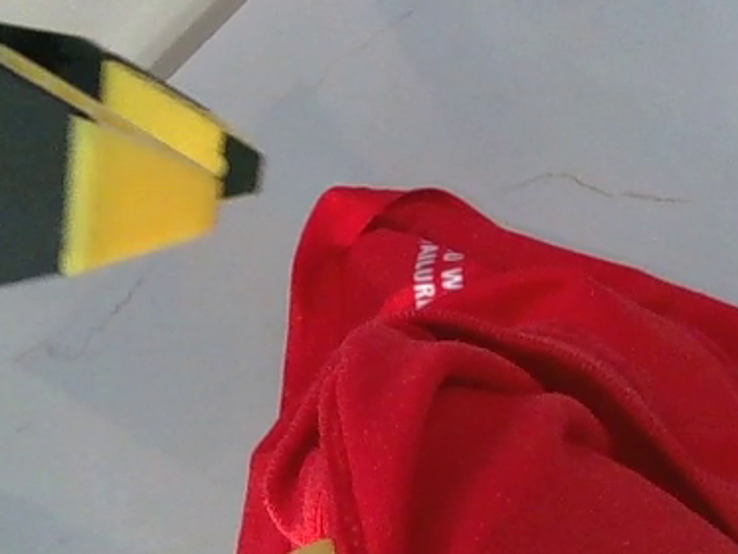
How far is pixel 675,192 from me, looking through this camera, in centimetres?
around 34.2 centimetres
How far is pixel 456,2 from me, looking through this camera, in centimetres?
around 51.7 centimetres
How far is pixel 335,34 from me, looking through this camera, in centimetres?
around 57.4 centimetres
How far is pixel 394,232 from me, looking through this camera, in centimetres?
around 38.3 centimetres
